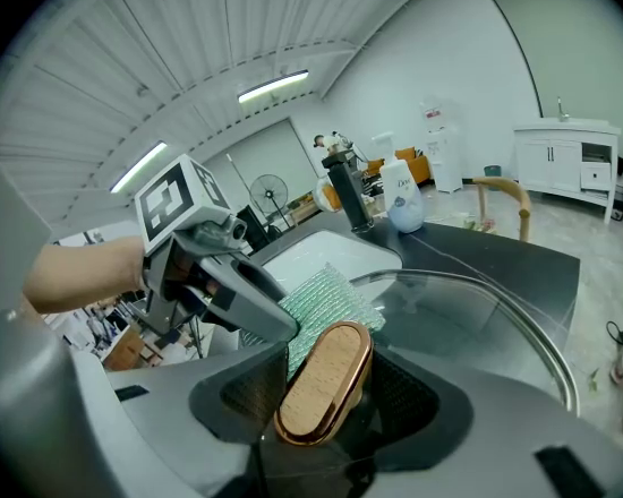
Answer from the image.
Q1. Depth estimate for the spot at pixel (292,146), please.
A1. 380.5 centimetres

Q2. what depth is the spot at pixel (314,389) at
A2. 7.4 centimetres

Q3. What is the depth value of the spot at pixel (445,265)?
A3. 17.4 centimetres

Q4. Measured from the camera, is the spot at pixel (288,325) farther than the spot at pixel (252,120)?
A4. no

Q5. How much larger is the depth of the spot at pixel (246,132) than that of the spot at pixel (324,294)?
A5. 328.0 centimetres

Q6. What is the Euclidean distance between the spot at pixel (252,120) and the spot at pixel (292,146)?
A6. 112.0 centimetres

